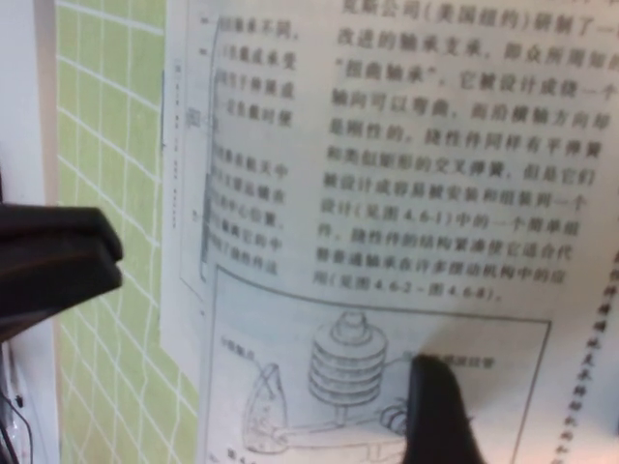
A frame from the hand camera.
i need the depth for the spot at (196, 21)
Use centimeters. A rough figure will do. 24
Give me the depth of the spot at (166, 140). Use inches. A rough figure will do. 12
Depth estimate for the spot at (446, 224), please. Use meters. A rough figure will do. 0.12
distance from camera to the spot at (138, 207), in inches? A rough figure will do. 14
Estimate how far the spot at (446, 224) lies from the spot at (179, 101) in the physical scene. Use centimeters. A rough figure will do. 18
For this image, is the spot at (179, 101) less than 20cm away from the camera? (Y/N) N.
